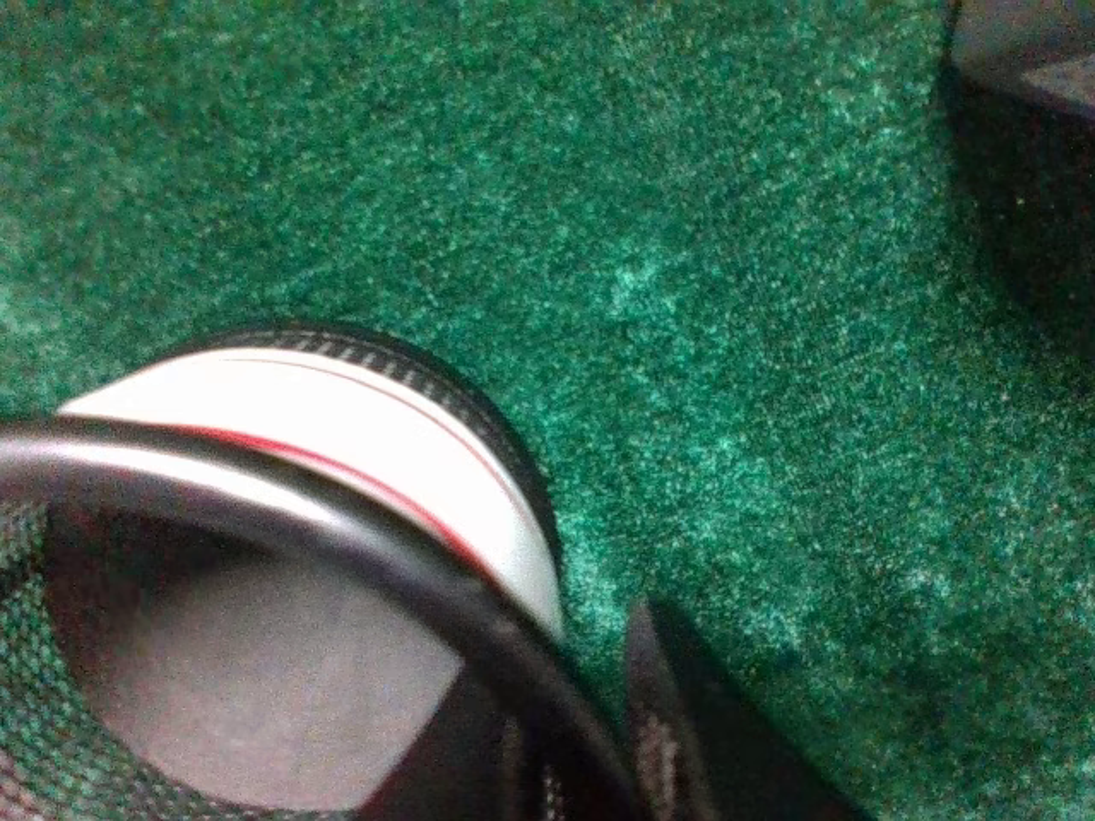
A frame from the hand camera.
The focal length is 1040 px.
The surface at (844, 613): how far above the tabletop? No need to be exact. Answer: 0cm
